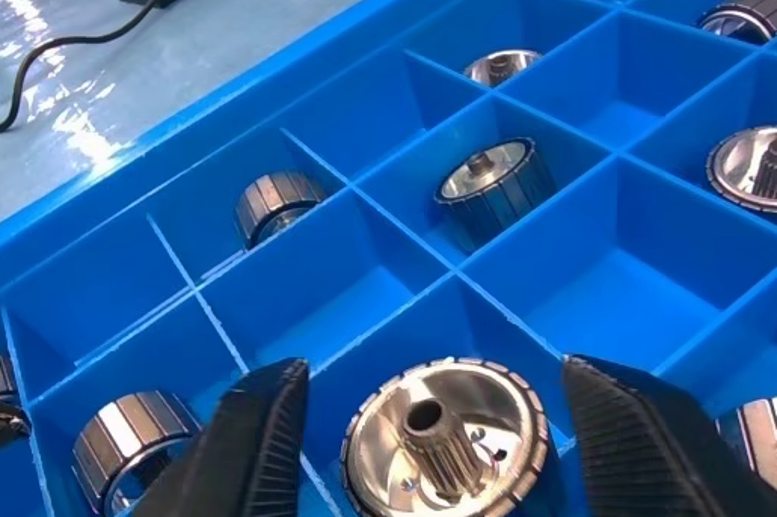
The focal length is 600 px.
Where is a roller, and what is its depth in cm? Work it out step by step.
Pixel: (444, 451)
Endpoints: (353, 504), (554, 451)
Size in pixels = sqrt((554 - 353)**2 + (504 - 451)**2) = 208 px
Physical size ~ 3.7 cm
Depth = focal length * physical size / size in pixels = 600 * 3.7 / 208 = 10.7 cm
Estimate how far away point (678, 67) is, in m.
0.181
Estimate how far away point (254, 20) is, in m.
0.356
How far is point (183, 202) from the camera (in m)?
0.193
